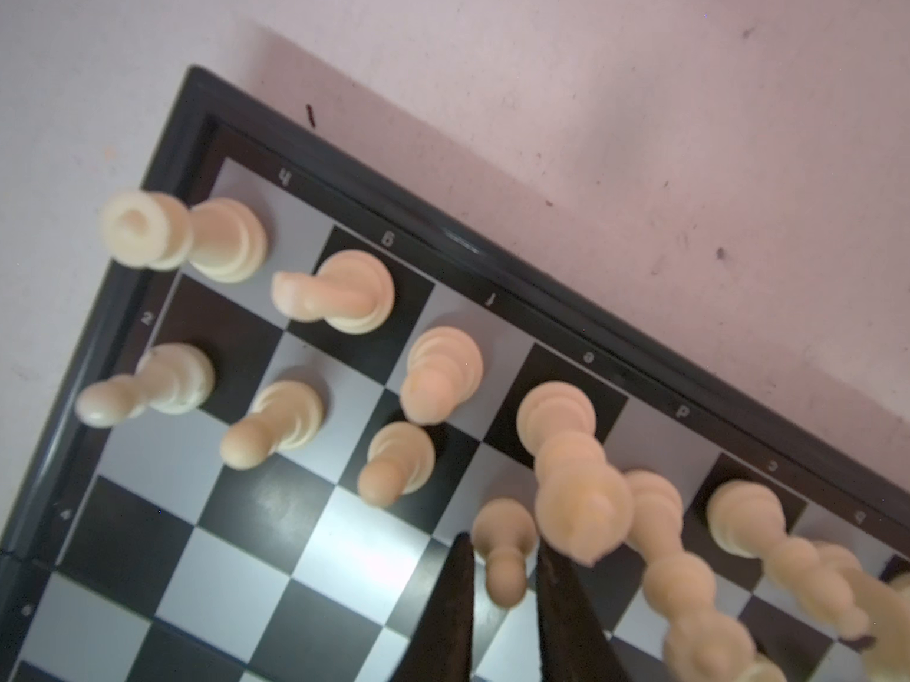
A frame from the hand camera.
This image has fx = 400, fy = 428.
- Which side of the image centre has room free of the white pawn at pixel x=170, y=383, left or right?
[1] left
[2] right
- 2
- Say someone nudges the white pawn straight toward the middle of the picture. Would it slide right or left?
[1] right
[2] left
- 1
